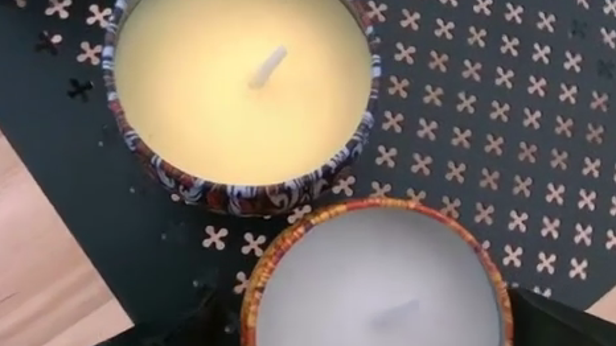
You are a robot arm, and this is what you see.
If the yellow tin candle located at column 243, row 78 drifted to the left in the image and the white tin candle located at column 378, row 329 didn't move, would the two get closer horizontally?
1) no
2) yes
1
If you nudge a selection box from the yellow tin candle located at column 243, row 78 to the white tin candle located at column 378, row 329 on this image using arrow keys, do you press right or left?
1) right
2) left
1
